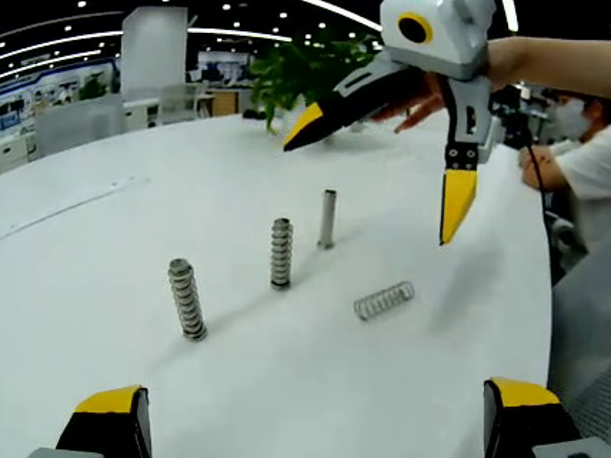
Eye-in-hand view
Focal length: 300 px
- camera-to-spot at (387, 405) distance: 0.150 m.
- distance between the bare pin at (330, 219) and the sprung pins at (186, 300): 0.162 m.
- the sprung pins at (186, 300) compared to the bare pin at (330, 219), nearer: The sprung pins.
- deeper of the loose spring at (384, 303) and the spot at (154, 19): The spot at (154, 19).
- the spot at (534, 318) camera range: 0.215 m.
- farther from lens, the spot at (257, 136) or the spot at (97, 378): The spot at (257, 136).
